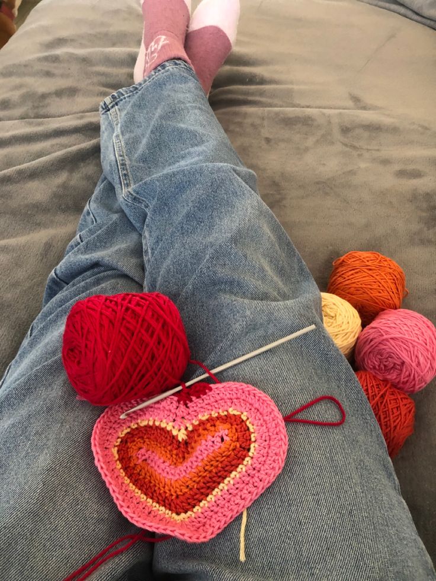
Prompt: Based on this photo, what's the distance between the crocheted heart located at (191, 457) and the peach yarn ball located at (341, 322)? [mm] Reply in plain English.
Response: ~191 mm

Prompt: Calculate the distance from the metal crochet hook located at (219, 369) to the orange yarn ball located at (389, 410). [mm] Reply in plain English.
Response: approx 155 mm

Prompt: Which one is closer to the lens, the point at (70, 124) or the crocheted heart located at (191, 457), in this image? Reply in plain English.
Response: The nearer one is the crocheted heart located at (191, 457).

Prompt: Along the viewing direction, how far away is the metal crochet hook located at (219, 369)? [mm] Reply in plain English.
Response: Depth: 398 mm.

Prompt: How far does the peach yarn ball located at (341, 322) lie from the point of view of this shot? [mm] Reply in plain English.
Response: 496 mm from the camera.

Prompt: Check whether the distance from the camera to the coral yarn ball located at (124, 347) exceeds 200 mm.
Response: Yes.

